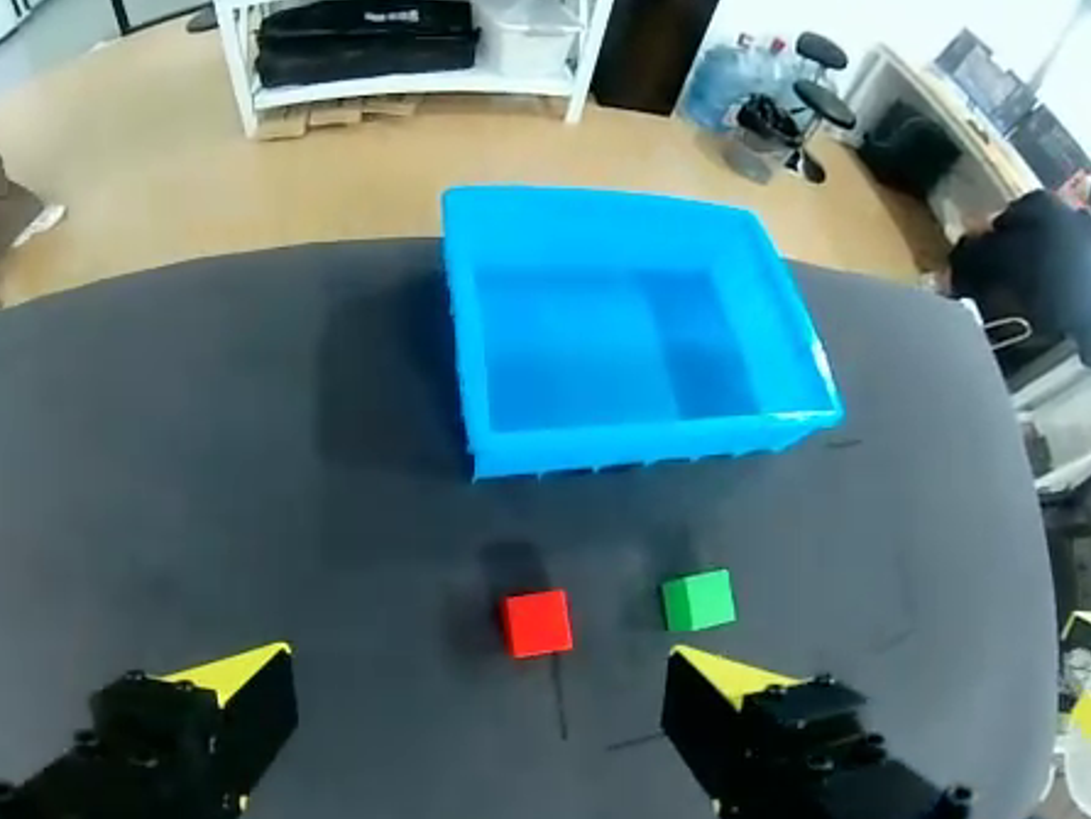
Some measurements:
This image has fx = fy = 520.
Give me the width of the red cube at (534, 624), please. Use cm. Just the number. 3.5
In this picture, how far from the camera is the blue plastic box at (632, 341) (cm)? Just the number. 33.2
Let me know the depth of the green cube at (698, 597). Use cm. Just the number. 25.4
